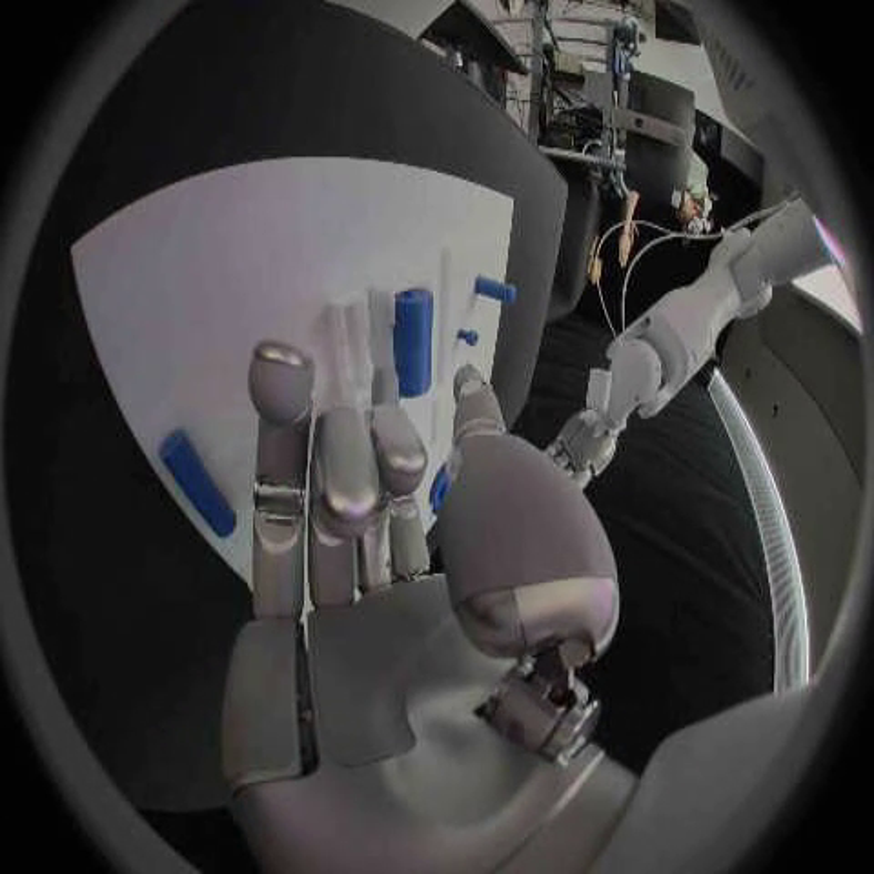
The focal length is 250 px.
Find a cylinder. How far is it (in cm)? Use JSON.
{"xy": [414, 339], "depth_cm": 15.5}
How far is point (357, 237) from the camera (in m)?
0.12
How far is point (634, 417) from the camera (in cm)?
134.5
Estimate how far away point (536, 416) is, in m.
1.36
